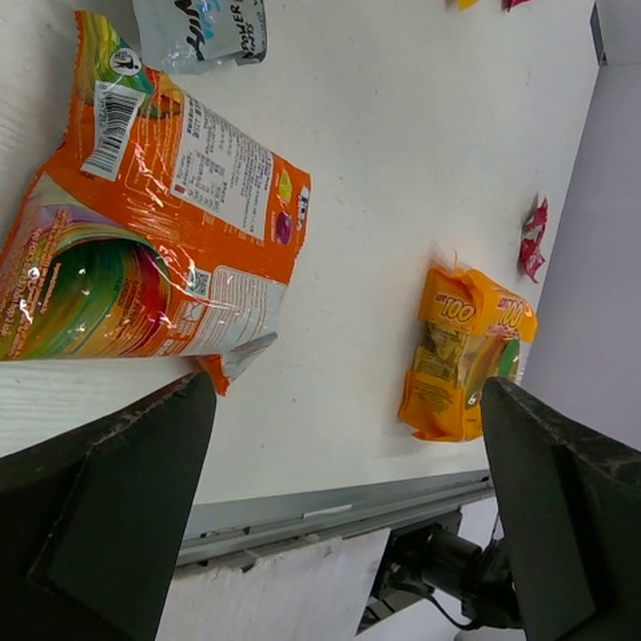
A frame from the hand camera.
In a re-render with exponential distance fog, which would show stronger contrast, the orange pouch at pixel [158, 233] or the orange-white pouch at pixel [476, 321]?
The orange pouch.
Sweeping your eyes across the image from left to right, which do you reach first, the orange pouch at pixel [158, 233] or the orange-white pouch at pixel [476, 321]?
The orange pouch.
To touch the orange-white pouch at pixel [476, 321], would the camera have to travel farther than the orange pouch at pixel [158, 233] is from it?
Yes.
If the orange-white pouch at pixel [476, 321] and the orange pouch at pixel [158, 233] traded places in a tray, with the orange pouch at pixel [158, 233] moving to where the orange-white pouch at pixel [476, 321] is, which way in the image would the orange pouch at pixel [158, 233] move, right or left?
Right.
